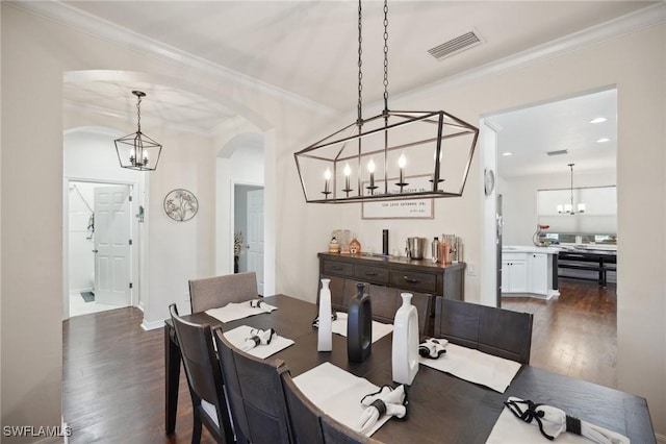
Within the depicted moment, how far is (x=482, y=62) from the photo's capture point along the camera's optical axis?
103 inches

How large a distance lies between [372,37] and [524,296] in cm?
577

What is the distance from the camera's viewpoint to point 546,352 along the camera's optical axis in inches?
133

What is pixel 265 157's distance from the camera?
11.0ft

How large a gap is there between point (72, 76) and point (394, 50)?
234cm

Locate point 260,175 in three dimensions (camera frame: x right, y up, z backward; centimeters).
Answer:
(-129, 83, -539)

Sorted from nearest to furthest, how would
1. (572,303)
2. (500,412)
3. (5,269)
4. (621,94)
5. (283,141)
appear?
(500,412), (5,269), (621,94), (283,141), (572,303)

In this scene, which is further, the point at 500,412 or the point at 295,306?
the point at 295,306

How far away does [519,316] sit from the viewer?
1.52 metres

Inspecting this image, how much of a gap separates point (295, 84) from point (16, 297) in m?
2.68

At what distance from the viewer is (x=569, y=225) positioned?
8570 millimetres

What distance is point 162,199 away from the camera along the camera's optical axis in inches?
163

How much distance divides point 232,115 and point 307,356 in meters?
3.42

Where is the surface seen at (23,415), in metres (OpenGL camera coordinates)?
(-1.85, -1.15, -1.80)

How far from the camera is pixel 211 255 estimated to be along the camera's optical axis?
4.62 meters

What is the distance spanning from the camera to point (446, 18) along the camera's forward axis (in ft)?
6.63

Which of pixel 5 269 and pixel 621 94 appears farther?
pixel 621 94

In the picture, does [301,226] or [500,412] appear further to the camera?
[301,226]

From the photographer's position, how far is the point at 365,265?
3098 mm

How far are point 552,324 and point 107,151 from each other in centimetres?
700

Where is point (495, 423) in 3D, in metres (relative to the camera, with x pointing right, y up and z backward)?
(0.52, -0.65, -0.97)

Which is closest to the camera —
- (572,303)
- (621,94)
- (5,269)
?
(5,269)

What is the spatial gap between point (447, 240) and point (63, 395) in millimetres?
3583
